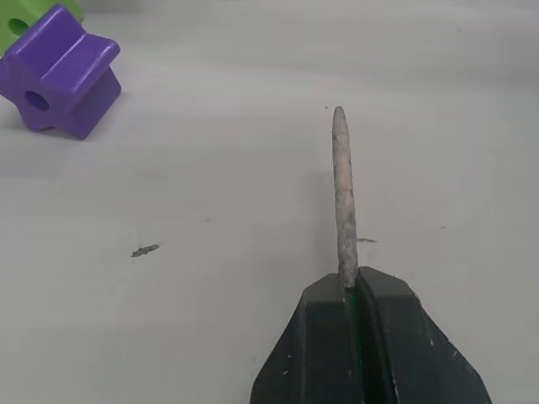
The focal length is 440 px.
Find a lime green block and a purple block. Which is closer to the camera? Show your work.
Lime green block: pixel (17, 3), depth ≈ 16.0 cm
Purple block: pixel (53, 72), depth ≈ 13.5 cm
Depths: 13.5 < 16.0
Closer: purple block
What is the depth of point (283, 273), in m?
0.113
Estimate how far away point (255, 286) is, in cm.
11.1
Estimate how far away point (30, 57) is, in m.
0.131
